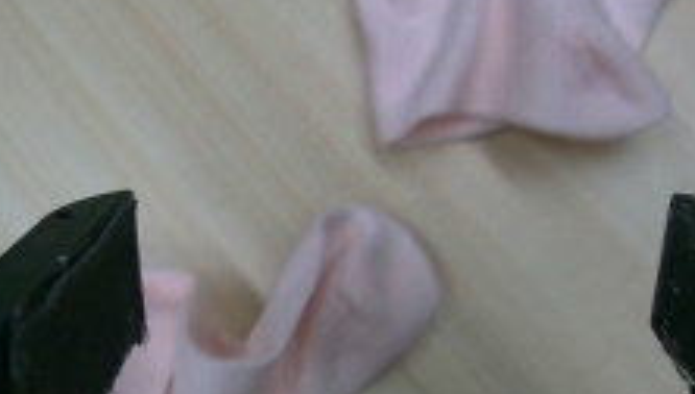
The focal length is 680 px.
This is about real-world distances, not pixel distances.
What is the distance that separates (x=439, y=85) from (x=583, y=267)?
60mm

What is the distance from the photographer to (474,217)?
0.598 feet

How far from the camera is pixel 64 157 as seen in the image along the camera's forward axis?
19.5 cm

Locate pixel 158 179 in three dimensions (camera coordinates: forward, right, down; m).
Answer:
(0.191, -0.053, -0.005)

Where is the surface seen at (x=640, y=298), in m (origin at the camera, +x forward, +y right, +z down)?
(0.175, 0.075, 0.026)

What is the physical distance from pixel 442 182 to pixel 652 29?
73mm

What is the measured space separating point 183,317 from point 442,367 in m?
0.068

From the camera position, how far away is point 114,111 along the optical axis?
19.7 cm

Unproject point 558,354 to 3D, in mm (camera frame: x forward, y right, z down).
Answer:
(174, 54, 40)

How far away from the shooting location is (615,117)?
0.165 m

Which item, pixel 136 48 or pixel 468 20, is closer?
pixel 468 20

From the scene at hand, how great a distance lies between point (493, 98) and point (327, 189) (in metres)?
0.050

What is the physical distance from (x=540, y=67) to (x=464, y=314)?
0.065m

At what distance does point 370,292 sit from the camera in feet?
0.591

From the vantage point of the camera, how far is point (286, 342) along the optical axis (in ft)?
0.565

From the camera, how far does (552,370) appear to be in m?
0.173

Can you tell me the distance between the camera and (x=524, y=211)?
0.596 ft

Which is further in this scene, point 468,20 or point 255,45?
point 255,45

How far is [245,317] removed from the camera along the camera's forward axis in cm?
18.2

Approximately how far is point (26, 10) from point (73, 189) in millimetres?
60

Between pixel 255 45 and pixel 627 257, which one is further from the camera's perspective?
pixel 255 45
